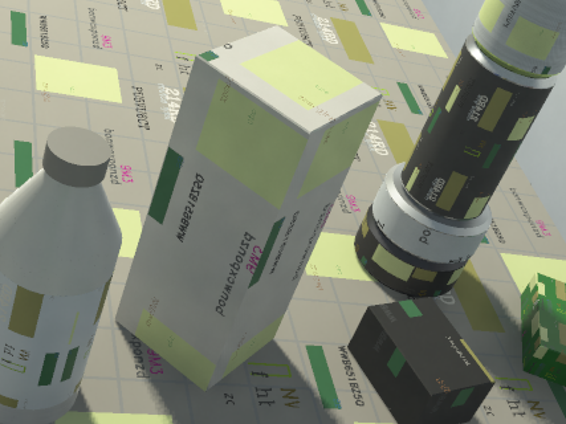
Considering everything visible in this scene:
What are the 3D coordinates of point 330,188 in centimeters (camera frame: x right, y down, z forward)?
(2.7, -1.3, 58.5)

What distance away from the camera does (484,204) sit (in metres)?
0.723

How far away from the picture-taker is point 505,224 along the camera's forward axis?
87.9cm

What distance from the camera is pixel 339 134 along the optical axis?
1.780 feet

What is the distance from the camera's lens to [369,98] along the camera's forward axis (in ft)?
1.813

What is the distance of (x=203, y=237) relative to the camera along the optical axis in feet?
1.880

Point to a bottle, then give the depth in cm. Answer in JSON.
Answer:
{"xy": [44, 285], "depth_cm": 49.5}

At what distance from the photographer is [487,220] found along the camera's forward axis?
740 millimetres

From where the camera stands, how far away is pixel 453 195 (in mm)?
705

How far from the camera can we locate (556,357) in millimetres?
718

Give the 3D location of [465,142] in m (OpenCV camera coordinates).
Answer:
(0.122, -0.047, 0.682)
